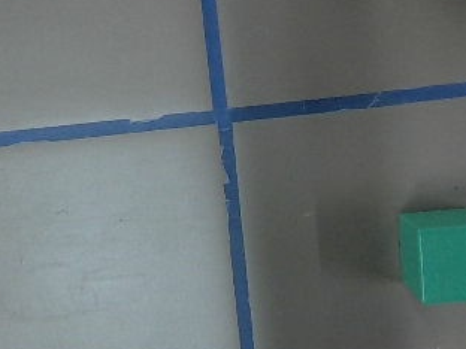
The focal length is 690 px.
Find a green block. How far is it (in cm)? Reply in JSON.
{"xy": [448, 246], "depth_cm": 42.3}
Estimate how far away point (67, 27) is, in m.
0.461
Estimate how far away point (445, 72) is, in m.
0.461
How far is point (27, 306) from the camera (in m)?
0.486
